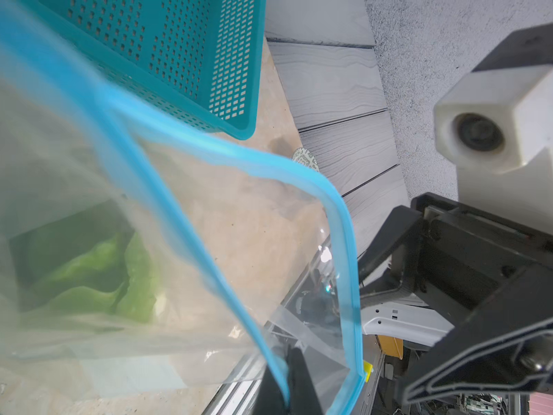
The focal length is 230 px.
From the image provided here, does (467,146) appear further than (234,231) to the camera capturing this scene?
No

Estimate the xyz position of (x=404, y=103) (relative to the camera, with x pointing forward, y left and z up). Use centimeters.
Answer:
(52.5, -28.5, 21.6)

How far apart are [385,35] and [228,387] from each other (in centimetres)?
69.3

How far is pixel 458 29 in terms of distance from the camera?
43.5 cm

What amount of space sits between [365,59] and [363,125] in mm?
132

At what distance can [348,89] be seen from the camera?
565 millimetres

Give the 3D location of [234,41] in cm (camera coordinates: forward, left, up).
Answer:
(39.1, 6.9, 25.3)

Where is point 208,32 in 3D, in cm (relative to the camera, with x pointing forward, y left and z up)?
(41.7, 11.8, 28.4)

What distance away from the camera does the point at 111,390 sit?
0.265m

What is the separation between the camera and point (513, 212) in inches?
4.54

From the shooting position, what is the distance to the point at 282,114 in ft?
1.855

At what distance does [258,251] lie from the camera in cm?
46.5

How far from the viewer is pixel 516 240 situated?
11.1cm

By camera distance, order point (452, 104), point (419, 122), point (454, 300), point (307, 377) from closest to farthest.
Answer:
point (307, 377) → point (452, 104) → point (454, 300) → point (419, 122)

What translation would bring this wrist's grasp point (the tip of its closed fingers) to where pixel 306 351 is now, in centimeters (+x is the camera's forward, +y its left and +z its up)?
(10.8, -2.6, -6.5)

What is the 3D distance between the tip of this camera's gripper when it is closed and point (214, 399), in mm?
369

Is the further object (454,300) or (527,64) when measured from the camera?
(454,300)

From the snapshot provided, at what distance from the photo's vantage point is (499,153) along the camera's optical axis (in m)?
0.088

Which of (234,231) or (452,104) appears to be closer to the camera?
(452,104)

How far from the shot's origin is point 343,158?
0.645 metres

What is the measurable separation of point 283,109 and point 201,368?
1.706ft

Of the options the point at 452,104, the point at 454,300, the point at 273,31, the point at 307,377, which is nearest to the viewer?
the point at 307,377

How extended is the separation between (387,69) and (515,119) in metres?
0.532

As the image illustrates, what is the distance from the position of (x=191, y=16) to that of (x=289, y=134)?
0.282 m

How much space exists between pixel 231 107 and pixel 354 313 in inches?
12.72

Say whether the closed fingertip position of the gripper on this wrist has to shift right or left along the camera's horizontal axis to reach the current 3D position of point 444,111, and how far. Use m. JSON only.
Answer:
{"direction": "right", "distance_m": 0.068}

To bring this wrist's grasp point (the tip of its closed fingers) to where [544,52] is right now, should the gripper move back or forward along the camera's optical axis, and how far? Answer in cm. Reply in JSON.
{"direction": "back", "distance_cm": 2.4}
